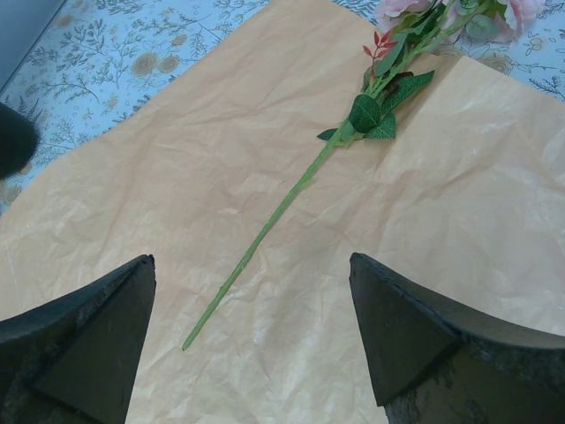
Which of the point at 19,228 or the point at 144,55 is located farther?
the point at 144,55

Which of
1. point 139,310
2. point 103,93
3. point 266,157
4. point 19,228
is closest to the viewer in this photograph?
point 139,310

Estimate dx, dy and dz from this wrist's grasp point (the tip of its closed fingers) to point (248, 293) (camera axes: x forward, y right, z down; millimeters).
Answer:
(181, -18, 51)

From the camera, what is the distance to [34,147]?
19.18 inches

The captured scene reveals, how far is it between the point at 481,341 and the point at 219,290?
0.290m

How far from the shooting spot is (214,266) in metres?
0.348

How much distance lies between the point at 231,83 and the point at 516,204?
30.6 cm

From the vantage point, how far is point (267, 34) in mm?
448

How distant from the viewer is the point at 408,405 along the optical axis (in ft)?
0.315

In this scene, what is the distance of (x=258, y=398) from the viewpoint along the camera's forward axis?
29.7 centimetres

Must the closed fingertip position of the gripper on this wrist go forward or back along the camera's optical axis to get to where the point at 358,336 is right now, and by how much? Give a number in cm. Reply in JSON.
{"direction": "forward", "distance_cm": 14.5}

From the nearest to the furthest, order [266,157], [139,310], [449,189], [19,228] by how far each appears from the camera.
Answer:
[139,310]
[449,189]
[266,157]
[19,228]

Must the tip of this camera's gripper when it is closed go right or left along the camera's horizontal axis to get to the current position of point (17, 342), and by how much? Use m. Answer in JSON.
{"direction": "left", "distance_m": 0.034}

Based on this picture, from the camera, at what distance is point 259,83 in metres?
0.422

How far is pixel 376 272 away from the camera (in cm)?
12.1

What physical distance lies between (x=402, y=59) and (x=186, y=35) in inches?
11.26

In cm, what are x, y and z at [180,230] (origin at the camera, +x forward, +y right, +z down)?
(37.1, -10.1, 1.9)

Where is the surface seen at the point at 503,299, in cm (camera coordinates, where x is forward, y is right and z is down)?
(26.3, 14.6, 5.8)

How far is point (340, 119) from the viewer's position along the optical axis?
0.376m

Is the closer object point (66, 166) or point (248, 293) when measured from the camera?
point (248, 293)

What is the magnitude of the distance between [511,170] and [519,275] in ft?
0.245

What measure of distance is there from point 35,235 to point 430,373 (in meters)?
0.440

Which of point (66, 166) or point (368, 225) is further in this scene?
point (66, 166)

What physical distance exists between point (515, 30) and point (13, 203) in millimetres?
544

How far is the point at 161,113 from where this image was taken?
444 mm

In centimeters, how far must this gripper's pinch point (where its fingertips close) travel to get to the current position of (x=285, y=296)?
17.8

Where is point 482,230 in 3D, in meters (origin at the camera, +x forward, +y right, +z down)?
(0.279, 0.140, 0.013)
